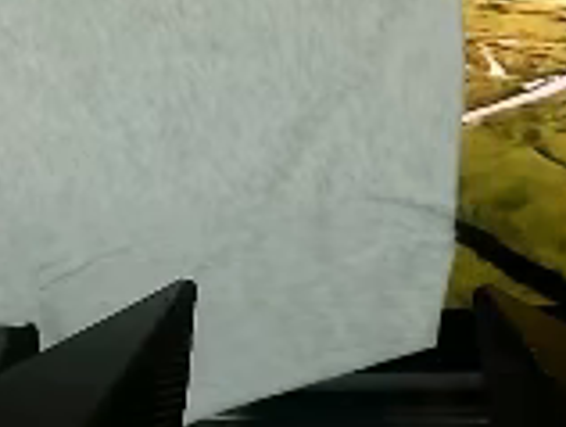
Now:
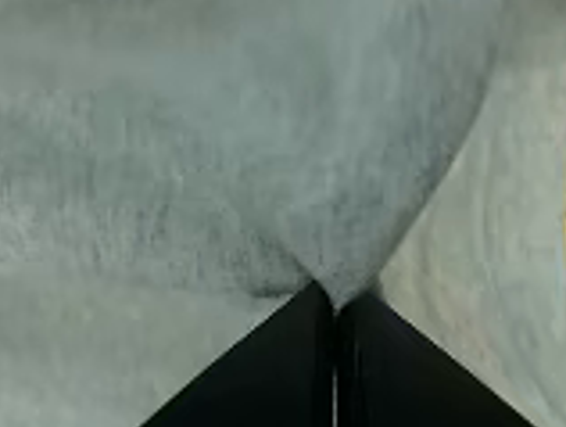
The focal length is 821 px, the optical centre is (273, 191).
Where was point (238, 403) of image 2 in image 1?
on the gripper
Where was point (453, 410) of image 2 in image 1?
on the gripper
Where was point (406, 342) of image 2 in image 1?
on the gripper
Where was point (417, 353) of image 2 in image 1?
on the gripper
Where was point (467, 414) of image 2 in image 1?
on the gripper
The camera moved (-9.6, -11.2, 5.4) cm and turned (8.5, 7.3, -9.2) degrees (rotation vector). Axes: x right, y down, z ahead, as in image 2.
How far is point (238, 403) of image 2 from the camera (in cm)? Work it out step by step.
Same point in image 1: it moves with the camera, so can't triangulate
Depth ≈ 11.4 cm
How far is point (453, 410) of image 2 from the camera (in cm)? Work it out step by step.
Same point in image 1: it moves with the camera, so can't triangulate
Depth ≈ 11.3 cm
